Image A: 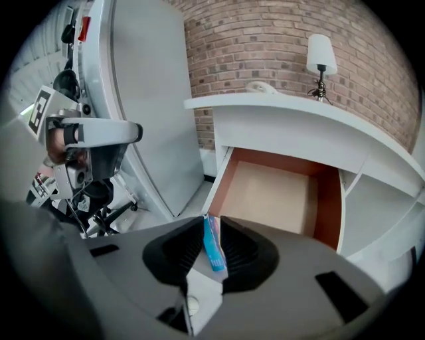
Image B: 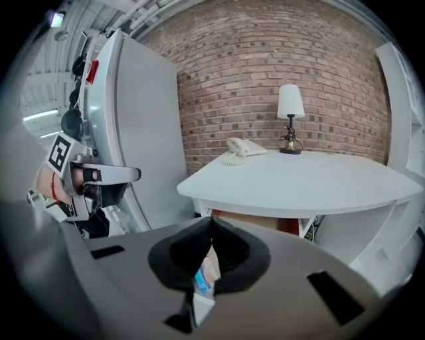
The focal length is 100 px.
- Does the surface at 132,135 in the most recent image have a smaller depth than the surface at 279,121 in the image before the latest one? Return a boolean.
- False
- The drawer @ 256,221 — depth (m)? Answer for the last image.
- 0.345 m
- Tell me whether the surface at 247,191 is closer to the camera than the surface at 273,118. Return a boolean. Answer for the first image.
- False
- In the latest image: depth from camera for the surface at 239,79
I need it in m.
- 0.553 m
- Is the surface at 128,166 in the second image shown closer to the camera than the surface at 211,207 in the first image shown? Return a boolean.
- False
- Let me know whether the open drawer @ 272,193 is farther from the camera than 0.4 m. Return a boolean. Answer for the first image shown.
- False
